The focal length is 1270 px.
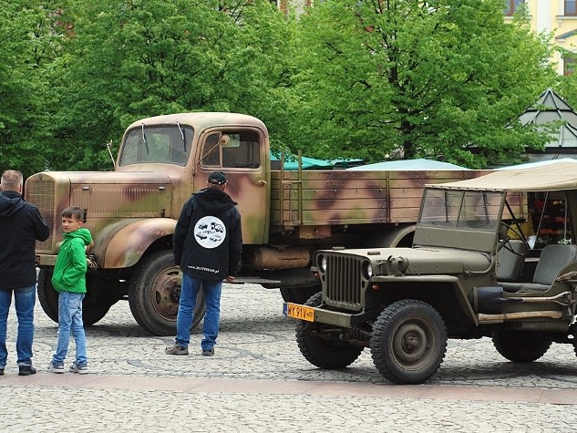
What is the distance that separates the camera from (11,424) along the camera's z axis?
8.57 m

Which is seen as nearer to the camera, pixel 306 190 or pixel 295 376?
pixel 295 376

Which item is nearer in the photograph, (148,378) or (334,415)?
(334,415)

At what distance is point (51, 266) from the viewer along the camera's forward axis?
47.7 feet

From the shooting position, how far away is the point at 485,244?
11.1m

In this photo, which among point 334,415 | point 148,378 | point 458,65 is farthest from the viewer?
point 458,65

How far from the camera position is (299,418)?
8.80 m

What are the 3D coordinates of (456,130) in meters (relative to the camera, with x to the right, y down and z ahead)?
(4.08, -2.08, 30.71)

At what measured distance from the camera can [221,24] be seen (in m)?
35.1

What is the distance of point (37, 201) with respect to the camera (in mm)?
14572

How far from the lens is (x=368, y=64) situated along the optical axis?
31109 millimetres

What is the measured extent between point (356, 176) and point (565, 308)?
4793 mm

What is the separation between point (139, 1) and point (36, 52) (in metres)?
8.48

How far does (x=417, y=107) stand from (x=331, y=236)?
53.3 feet

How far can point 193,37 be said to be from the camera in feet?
112

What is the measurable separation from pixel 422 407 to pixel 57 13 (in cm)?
3976

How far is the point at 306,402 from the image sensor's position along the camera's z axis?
9.56 m

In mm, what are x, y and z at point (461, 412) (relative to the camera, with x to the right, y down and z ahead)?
(1247, 1412, 9095)

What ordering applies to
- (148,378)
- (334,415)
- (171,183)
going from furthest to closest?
(171,183), (148,378), (334,415)

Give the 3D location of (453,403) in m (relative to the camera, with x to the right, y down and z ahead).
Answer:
(1.25, 1.41, 9.53)

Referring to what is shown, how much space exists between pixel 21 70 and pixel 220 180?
81.6ft

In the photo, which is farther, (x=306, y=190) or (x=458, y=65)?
(x=458, y=65)

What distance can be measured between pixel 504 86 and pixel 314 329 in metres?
21.6
